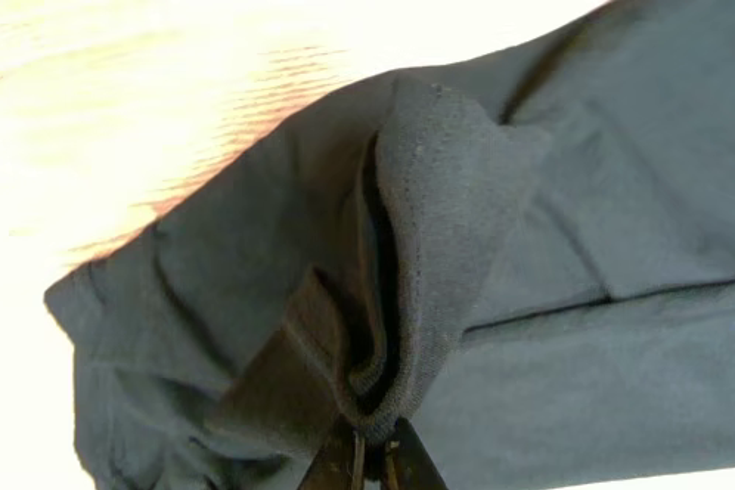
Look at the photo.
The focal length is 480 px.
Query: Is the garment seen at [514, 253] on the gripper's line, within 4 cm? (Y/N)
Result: N
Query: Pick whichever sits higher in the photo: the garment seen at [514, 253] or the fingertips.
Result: In the photo, the garment seen at [514, 253] appears higher than the fingertips.
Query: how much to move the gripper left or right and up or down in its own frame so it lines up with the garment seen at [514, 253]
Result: Move 7.8 cm to the right and 4.0 cm down.
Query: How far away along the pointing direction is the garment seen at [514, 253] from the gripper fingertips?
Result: 17.7 cm from the fingertips.
